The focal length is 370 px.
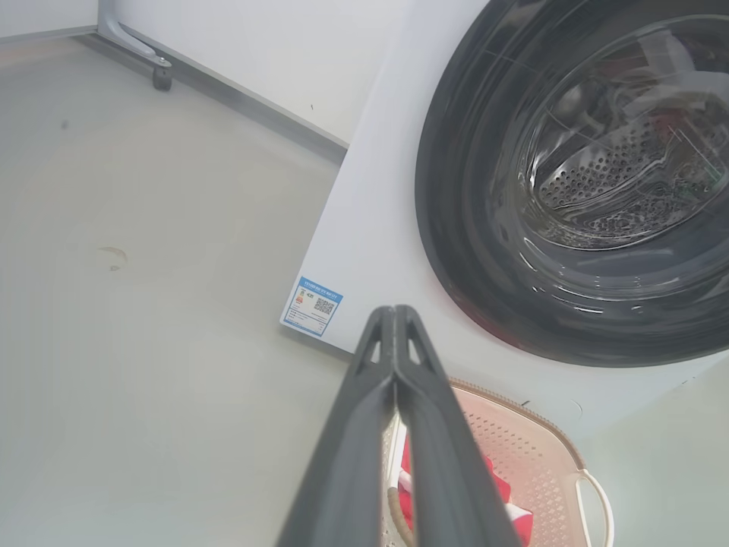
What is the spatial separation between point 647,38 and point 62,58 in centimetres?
128.7

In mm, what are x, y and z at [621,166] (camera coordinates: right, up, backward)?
(276, 116, -373)

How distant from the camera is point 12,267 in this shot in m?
0.552

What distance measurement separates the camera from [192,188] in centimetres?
83.0

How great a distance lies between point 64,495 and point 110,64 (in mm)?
1118

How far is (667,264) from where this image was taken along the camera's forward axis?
1.288 feet

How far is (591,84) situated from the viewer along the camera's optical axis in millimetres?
328

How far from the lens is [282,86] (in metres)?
1.096

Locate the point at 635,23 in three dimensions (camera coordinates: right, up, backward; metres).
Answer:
(0.224, 0.208, -0.284)

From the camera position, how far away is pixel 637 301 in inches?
15.34

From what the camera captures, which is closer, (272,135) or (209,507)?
(209,507)

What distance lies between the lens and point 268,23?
100.0cm

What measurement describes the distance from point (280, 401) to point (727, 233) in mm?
612

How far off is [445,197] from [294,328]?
1.202 feet

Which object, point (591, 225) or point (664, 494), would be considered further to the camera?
point (664, 494)

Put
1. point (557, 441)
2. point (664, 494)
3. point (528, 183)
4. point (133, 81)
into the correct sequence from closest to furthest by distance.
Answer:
point (528, 183), point (557, 441), point (664, 494), point (133, 81)

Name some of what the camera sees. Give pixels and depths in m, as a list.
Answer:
- basket (544, 471): 0.525 m

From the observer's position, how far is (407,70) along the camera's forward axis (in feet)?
1.167
